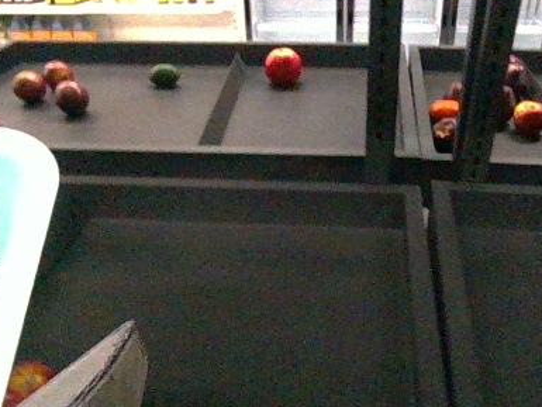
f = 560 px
> camera to the point at (475, 97) distance pls
1) 137 centimeters
2) 236 centimeters
3) 407 centimeters
4) 79 centimeters
4
> What's the 3D distance the point at (26, 262) to the point at (497, 49)?
1) 35 centimeters
2) 68 centimeters
2
> between the point at (57, 393) and the point at (476, 162) which is further from camera
1) the point at (57, 393)
2) the point at (476, 162)
2
> Of the point at (26, 262) and the point at (62, 392), which sits deeper in the scene?
1) the point at (26, 262)
2) the point at (62, 392)
1
> What distance is there between the point at (57, 393) and the point at (475, 97)?
1) 81 centimeters
2) 123 centimeters
1
> Tell me how far into the scene the point at (497, 49) sits, measured from the camera.
1) 32 centimeters
2) 21 centimeters
3) 50 centimeters
4) 76 centimeters
4
> The point at (30, 268): less than 70 centimeters from camera?
1) Yes
2) No
1
> Roughly how far is the point at (62, 392) from the point at (30, 268) in the actual scene?
1) 42 centimeters
2) 15 centimeters
3) 25 centimeters
4) 69 centimeters
3
